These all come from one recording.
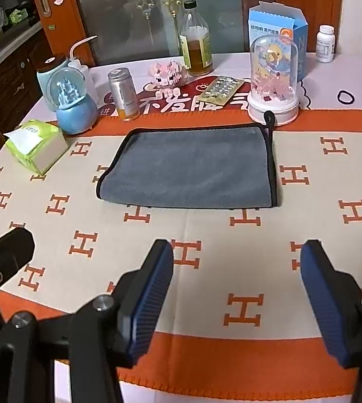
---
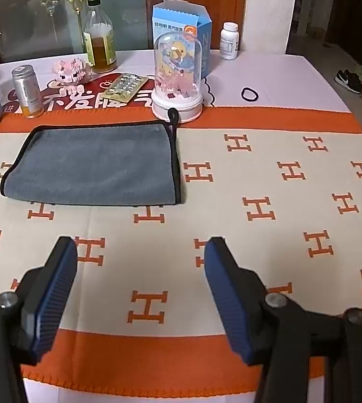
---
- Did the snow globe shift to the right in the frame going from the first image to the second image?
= no
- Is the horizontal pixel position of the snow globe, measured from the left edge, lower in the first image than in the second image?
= no
